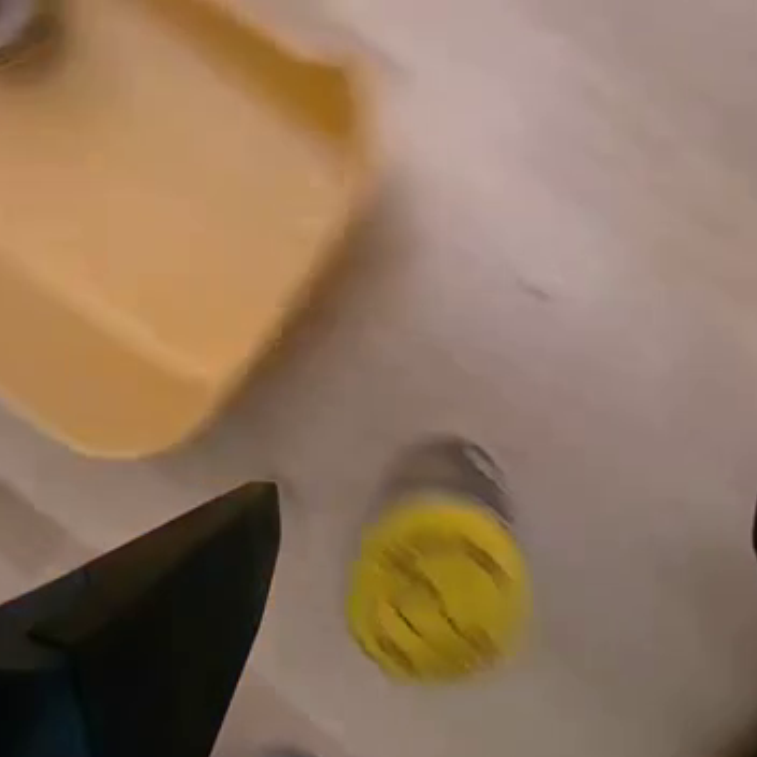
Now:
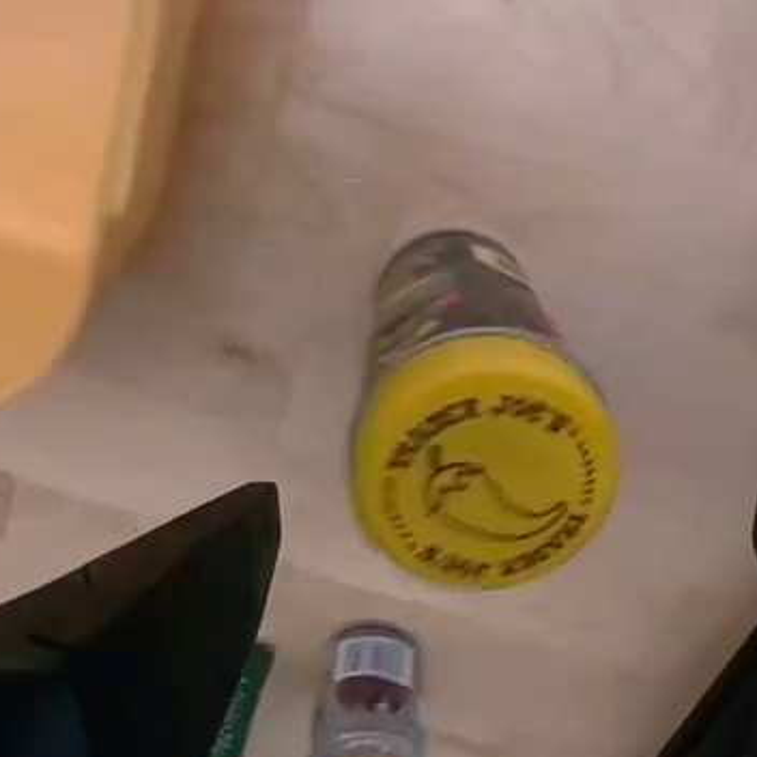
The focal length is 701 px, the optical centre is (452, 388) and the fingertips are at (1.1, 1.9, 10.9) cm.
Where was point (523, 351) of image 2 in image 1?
[483, 514]
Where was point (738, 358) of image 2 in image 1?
[660, 605]
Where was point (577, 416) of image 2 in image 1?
[505, 565]
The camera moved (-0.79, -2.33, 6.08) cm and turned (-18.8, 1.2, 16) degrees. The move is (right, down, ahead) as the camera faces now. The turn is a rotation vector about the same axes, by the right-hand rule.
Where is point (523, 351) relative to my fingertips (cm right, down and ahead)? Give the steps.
Same point in image 1: (483, 514)
Lens distortion: small
With the camera's turn undone = (483, 514) rotated by (18.8, -1.2, -16) degrees = (470, 273)
Parallax in y = 273 − 351 = -78 px
Pixels from centre = 273 − 388 = -115 px
Depth = (focal length × move down − pixels from centre × move ahead) ÷ parallax = (701 × (-2.33) − (-115) × 6.08) ÷ (-78) = (-1633.33 − (-699.2)) ÷ (-78) = -934.13 ÷ (-78) = 12.0 cm
Right of the camera = (x − centre x) × depth ÷ focal length = (523 − 452) × 12.0 ÷ 701 = 1.2 cm
Down from the camera = (y − centre y) × depth ÷ focal length = (351 − 388) × 12.0 ÷ 701 = -0.6 cm
From the fingertips = (right, down, depth) − fingertips = (1.2, -0.6, 12.0) − (1.1, 1.9, 10.9) = (0.1, -2.5, 1.1) cm
Between the fingers? no
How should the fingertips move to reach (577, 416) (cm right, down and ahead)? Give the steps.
Same point in image 1: (505, 565)
Lens distortion: small
With the camera's turn undone = (505, 565) rotated by (18.8, -1.2, -16) degrees = (503, 315)
Parallax in y = 315 − 416 = -101 px
Pixels from centre = 315 − 388 = -73 px
Depth = (focal length × move down − pixels from centre × move ahead) ÷ parallax = (701 × (-2.33) − (-73) × 6.08) ÷ (-101) = (-1633.33 − (-443.84)) ÷ (-101) = -1189.49 ÷ (-101) = 11.8 cm
Right of the camera = (x − centre x) × depth ÷ focal length = (577 − 452) × 11.8 ÷ 701 = 2.1 cm
Down from the camera = (y − centre y) × depth ÷ focal length = (416 − 388) × 11.8 ÷ 701 = 0.5 cm
From the fingertips = (right, down, depth) − fingertips = (2.1, 0.5, 11.8) − (1.1, 1.9, 10.9) = (1.0, -1.4, 0.9) cm
Between the fingers? maybe
